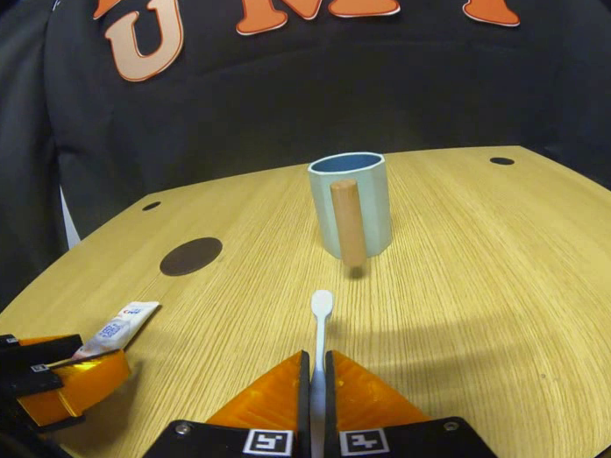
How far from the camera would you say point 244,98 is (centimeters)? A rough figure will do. Maybe 57 centimeters.
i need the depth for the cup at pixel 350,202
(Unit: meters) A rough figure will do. 0.21 meters.
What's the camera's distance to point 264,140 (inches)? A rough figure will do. About 25 inches from the camera.
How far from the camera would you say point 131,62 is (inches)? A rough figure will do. Somewhere near 20 inches.
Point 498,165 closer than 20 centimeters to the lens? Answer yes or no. no
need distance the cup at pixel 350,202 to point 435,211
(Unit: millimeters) Just about 185 millimeters.
